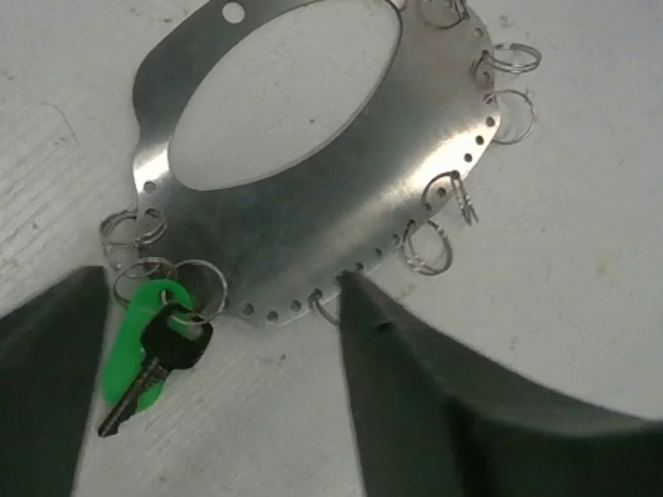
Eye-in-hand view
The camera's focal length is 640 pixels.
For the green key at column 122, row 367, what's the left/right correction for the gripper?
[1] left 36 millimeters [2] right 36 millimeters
1
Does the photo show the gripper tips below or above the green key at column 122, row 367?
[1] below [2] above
2
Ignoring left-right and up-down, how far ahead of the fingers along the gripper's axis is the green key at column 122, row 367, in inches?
0.6 inches
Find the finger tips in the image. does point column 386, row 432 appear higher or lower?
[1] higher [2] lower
2
